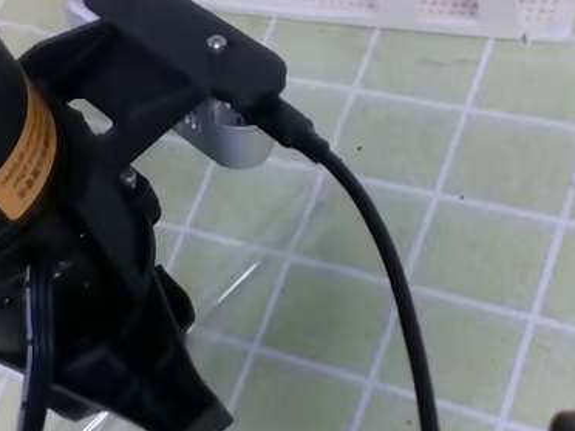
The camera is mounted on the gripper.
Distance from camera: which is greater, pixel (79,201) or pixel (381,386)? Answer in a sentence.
Of the two, pixel (79,201) and pixel (381,386), the farther is pixel (381,386).
